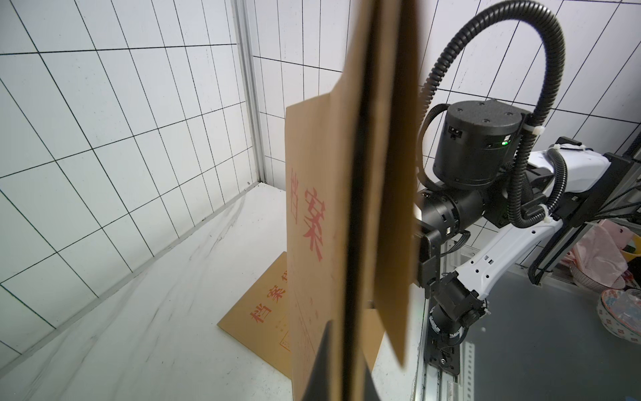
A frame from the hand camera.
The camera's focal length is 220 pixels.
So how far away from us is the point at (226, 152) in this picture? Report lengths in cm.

77.8

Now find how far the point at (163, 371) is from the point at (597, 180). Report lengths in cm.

80.2

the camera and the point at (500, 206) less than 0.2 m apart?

no

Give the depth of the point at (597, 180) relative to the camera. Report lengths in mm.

342

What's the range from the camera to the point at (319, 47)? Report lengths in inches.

24.4

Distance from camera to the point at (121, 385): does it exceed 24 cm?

yes

